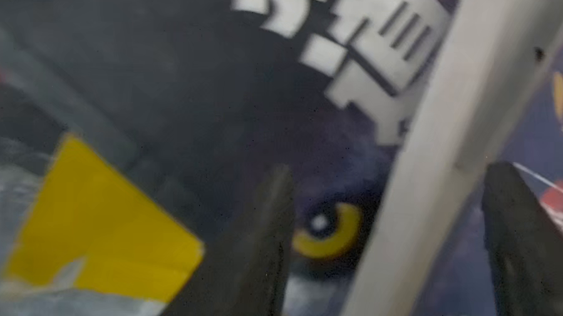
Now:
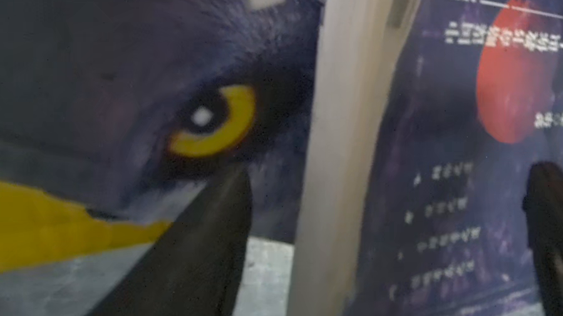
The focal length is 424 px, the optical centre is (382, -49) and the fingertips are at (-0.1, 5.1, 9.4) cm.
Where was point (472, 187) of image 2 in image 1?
out of view
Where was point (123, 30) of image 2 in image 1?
[286, 134]
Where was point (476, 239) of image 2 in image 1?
out of view
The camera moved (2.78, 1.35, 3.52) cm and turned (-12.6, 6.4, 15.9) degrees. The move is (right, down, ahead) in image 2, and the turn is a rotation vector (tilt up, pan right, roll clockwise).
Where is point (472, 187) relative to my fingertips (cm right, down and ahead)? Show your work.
In image 1: out of view, so can't triangulate
Estimated depth ≈ 11.0 cm
Right of the camera ≈ 2.3 cm
Down from the camera ≈ 5.7 cm
From the fingertips = (right, down, depth) − fingertips = (2.3, 5.7, 11.0) − (-0.1, 5.1, 9.4) = (2.4, 0.6, 1.6) cm
Between the fingers? maybe
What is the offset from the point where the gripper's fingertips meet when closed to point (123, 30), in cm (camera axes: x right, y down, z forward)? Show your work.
In image 1: (286, 134)
Lens distortion: small
Corrected for the turn = (286, 134) rotated by (12.6, -6.4, -15.9) degrees = (284, 60)
Disparity in x = 284 − 123 = 161 px
Pixels from centre = 284 − 382 = -98 px
Depth = (focal length × move right − pixels from centre × move ahead) / disparity = (424 × 2.78 − (-98) × 3.52) / 161 = (1178.72 − (-344.96)) / 161 = 1523.68 / 161 = 9.5 cm
Right of the camera = (x − centre x) × depth / focal length = (123 − 382) × 9.5 / 424 = -5.8 cm
Down from the camera = (y − centre y) × depth / focal length = (30 − (-49)) × 9.5 / 424 = 1.8 cm
From the fingertips = (right, down, depth) − fingertips = (-5.8, 1.8, 9.5) − (-0.1, 5.1, 9.4) = (-5.7, -3.3, 0.1) cm
Between the fingers? no
